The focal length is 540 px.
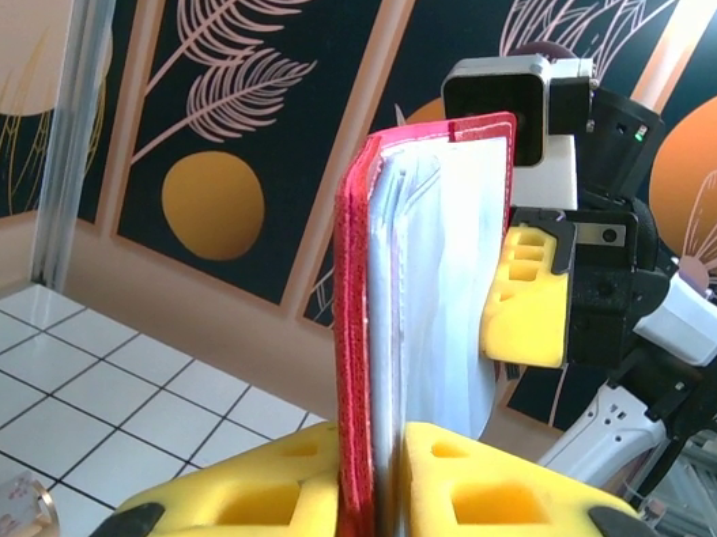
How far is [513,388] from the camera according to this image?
0.828m

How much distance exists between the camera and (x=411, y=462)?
7.6 centimetres

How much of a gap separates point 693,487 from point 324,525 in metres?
1.234

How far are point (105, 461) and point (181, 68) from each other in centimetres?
55.2

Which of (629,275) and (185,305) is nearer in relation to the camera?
(629,275)

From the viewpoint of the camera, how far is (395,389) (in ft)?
0.258

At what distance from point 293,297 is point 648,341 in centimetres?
52.8

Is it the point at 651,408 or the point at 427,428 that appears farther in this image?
the point at 651,408

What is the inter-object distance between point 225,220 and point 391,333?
821mm

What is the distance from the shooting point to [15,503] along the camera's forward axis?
1.677ft

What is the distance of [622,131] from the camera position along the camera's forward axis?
0.903 feet

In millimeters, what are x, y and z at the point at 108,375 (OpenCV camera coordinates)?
(-351, 150, 761)

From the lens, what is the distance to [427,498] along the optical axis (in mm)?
67

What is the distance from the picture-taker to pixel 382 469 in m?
0.075

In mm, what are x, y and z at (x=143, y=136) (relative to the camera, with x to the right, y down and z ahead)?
(-341, -209, 849)

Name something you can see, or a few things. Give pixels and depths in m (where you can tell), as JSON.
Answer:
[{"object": "red cover", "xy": [359, 331], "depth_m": 0.070}, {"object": "pale sheet", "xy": [459, 263]}]

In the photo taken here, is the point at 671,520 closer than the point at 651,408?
No

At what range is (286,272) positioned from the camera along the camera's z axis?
864 mm
